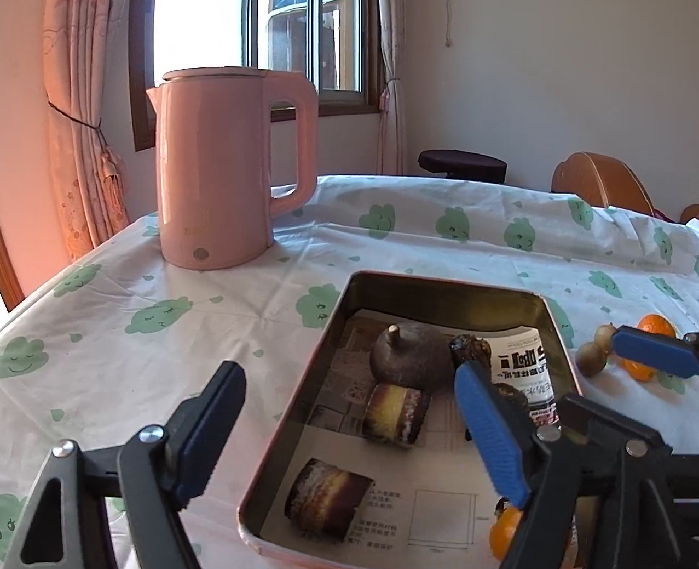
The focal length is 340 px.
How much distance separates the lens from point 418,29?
1.95 meters

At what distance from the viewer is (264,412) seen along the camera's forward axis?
187 millimetres

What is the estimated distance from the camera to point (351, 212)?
16.31 inches

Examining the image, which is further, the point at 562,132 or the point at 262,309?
the point at 562,132

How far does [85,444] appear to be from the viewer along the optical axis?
0.468ft

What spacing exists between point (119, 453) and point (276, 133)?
1.48 meters

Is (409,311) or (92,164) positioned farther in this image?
(92,164)

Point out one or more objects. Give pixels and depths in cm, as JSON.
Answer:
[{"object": "cloud-print tablecloth", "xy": [414, 243], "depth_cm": 38.3}]

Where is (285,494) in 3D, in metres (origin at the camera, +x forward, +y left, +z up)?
(0.141, 0.032, -0.104)

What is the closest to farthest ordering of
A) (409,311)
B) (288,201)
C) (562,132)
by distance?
(409,311) → (288,201) → (562,132)

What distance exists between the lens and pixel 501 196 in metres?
0.41

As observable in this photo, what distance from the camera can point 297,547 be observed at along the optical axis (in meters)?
0.12

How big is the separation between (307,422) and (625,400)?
0.755ft

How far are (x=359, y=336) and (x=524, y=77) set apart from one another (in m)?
2.50

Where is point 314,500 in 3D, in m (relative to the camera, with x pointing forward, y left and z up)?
(0.115, 0.014, -0.087)

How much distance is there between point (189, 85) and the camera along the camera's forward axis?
0.25m

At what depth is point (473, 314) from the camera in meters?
0.24

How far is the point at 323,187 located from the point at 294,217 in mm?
56
